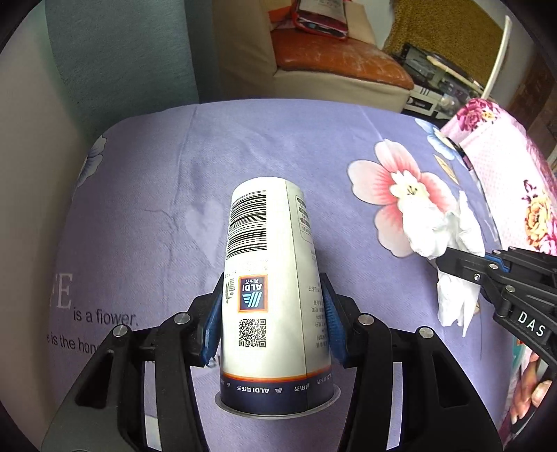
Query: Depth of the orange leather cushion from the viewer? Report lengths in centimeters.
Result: 60.1cm.
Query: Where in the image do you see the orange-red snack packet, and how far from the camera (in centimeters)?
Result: Orange-red snack packet not found.
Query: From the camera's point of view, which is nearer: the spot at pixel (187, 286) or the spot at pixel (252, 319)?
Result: The spot at pixel (252, 319).
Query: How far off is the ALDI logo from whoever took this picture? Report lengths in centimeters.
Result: 8.0cm.
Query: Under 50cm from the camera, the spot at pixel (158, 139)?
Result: Yes.
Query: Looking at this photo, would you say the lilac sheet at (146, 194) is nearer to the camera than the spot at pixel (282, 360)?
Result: No.
